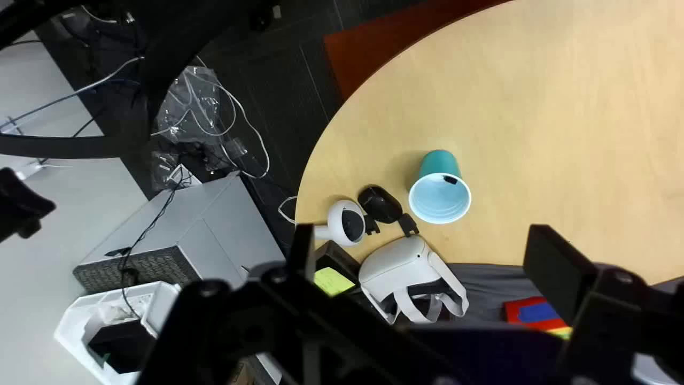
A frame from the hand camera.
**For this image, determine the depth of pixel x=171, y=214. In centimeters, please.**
approx. 145.9 centimeters

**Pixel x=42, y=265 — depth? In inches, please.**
approx. 49.9 inches

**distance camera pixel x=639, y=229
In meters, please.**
approx. 0.698 meters

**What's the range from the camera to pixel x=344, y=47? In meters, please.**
approx. 1.266 meters

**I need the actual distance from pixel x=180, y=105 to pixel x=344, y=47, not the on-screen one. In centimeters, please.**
approx. 69.3 centimeters

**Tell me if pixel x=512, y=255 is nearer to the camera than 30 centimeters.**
no

